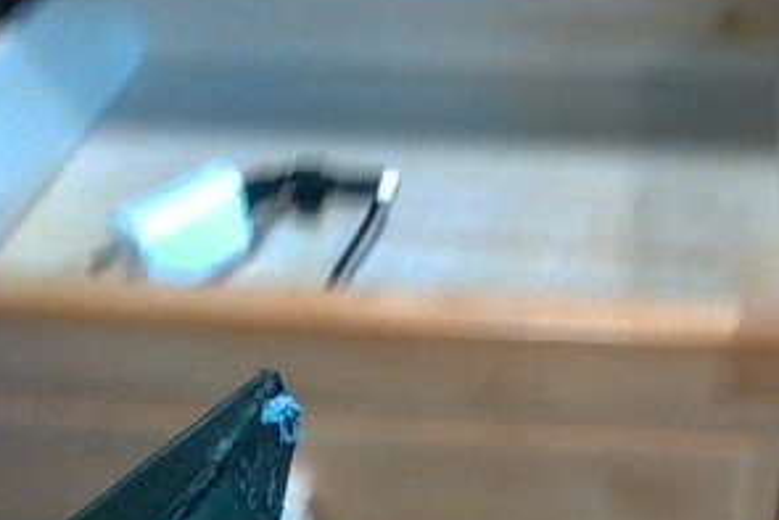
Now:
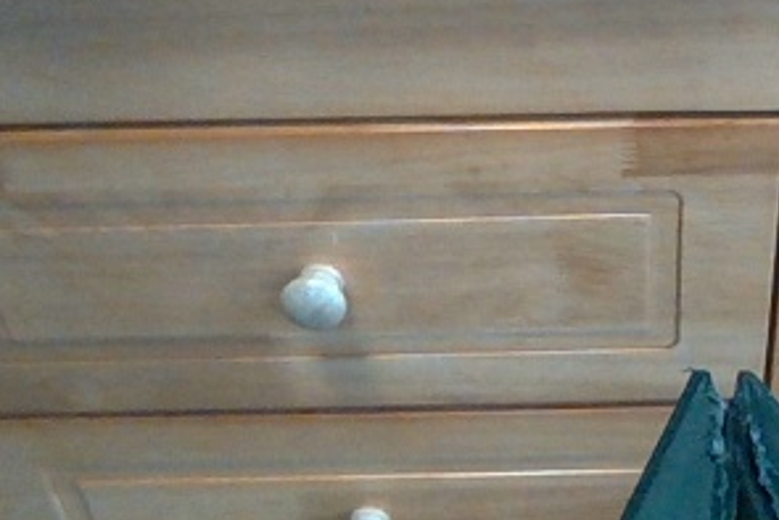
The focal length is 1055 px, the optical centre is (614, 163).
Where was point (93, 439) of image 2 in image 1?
hidden
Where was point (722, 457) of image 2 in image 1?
on the gripper
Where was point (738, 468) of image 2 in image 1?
on the gripper
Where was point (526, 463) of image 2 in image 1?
hidden
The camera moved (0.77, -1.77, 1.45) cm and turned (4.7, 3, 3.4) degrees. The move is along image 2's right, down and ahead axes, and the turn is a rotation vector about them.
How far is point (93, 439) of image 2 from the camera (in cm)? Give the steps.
In image 1: hidden, so can't triangulate
Depth by eye ≈ 47.7 cm
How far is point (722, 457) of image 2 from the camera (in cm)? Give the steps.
In image 1: it moves with the camera, so can't triangulate
Depth by eye ≈ 8.4 cm
